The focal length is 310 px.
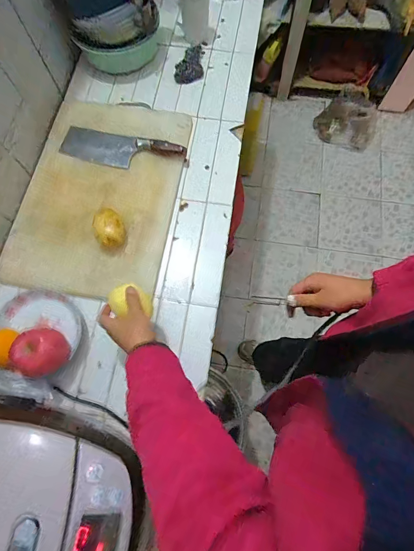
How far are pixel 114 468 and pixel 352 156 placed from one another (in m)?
1.672

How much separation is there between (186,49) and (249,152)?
79.3 centimetres

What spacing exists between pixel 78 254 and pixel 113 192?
161mm

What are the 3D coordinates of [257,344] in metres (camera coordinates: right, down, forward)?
(0.212, 0.290, 1.320)

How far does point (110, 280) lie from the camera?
65.8 centimetres

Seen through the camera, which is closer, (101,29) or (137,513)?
(137,513)

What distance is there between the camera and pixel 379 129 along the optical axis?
1.681 m

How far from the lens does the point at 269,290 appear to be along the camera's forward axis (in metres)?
1.433

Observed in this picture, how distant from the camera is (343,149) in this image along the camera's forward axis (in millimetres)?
1588

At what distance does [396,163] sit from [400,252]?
456 mm

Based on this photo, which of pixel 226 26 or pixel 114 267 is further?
pixel 226 26

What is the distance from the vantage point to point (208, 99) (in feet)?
2.673

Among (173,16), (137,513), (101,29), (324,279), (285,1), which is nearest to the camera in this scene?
(137,513)

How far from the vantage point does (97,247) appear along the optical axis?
66.5cm

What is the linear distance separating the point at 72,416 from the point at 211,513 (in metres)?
0.376

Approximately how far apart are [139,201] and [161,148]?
0.133m

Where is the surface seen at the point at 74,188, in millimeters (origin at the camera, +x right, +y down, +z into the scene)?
(-299, -197, 709)

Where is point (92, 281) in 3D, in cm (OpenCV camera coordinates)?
(-23.9, 1.2, 65.5)

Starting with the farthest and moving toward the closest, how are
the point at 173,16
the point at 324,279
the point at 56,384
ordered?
the point at 173,16 → the point at 56,384 → the point at 324,279

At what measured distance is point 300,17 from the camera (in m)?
1.353

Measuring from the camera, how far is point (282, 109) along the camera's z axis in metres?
1.669

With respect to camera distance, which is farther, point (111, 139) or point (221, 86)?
point (221, 86)

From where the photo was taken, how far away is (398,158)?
154.2cm
